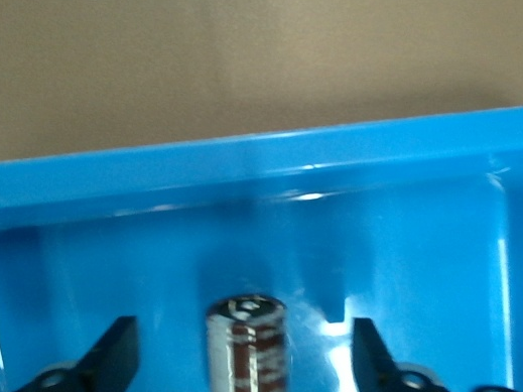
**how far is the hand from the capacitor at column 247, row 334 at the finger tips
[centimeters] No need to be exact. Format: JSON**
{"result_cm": 4}

